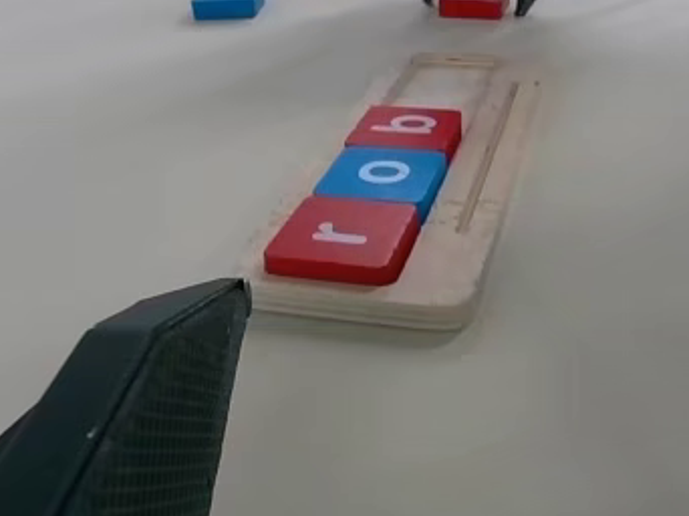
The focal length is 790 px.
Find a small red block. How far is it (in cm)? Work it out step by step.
Pixel: (337, 238)
Opposite edges: (276, 234), (411, 247)
Apparent size = √((411 − 276)² + (247 − 234)²) = 136 px
Physical size ≈ 3.3 cm
Distance from the camera = focal length × physical size ÷ apparent size = 790 × 3.3 ÷ 136 = 19.2 cm
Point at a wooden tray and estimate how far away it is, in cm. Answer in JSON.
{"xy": [432, 297], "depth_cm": 17.7}
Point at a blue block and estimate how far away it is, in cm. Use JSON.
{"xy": [365, 172], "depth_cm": 21.7}
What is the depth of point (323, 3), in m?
0.392
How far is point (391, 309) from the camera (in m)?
0.177
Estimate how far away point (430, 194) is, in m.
0.210
